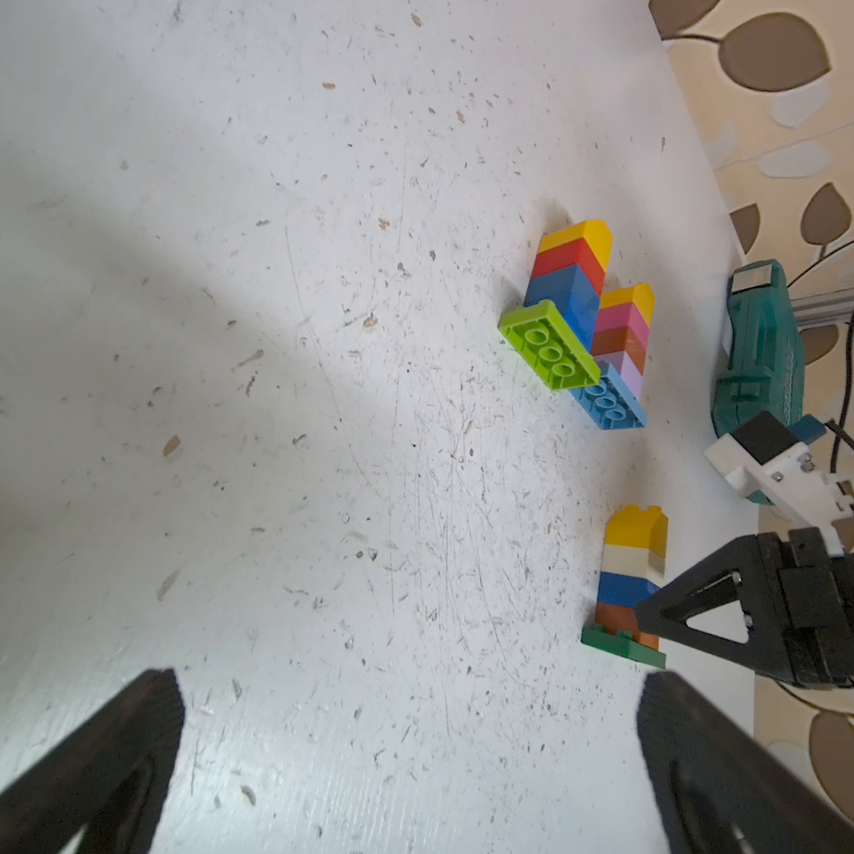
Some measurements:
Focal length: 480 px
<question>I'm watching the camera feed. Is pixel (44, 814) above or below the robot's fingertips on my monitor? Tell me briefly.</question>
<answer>In the photo, pixel (44, 814) is below the robot's fingertips.</answer>
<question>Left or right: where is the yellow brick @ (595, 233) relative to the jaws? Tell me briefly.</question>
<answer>I'm going with right.</answer>
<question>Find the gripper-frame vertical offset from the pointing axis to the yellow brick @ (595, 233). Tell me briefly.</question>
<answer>Estimate: 56 millimetres up.</answer>
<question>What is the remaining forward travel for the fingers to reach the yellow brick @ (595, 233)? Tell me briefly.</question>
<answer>The yellow brick @ (595, 233): 246 millimetres.</answer>
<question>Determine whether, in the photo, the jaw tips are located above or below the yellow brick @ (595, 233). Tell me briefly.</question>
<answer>The jaw tips appear below the yellow brick @ (595, 233) in the photo.</answer>
